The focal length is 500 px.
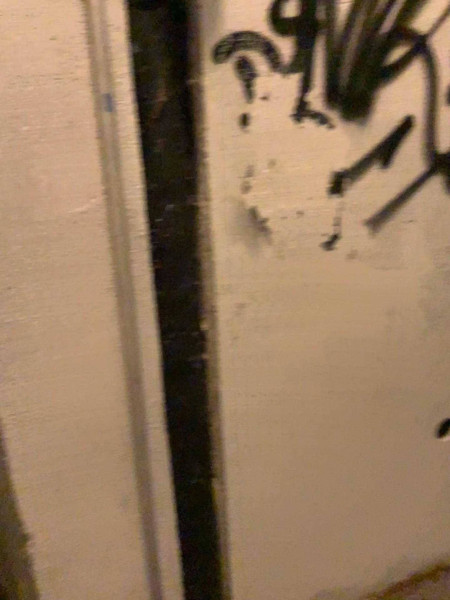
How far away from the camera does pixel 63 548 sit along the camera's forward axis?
103 cm

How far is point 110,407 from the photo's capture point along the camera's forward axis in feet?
3.25

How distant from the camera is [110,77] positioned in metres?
0.82

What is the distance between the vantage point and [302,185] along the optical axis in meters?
1.04

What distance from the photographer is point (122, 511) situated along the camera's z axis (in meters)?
1.06

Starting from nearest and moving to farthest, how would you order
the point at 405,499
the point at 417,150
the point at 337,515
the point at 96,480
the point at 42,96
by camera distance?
the point at 42,96
the point at 96,480
the point at 417,150
the point at 337,515
the point at 405,499

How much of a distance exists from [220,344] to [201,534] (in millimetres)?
498

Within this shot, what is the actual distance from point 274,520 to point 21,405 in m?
0.73

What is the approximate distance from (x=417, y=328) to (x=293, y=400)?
0.37 m

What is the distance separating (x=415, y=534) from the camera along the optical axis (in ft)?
5.18

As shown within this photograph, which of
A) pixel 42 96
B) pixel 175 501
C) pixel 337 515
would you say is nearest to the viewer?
pixel 42 96

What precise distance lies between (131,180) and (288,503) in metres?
0.91

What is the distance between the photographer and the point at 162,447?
1093 millimetres

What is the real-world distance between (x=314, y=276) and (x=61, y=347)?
552mm

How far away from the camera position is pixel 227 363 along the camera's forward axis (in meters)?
1.09

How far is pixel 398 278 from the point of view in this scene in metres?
1.19

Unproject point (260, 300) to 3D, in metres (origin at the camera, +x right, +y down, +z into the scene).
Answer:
(0.08, 0.01, 1.07)

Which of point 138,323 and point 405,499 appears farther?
point 405,499

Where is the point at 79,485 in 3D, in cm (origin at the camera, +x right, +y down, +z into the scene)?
(-29, 39, 101)

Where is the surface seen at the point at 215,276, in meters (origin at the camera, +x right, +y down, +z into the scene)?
(-0.02, -0.03, 1.02)

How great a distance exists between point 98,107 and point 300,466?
958mm

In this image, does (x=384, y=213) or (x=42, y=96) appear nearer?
(x=42, y=96)

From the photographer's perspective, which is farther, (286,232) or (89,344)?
(286,232)
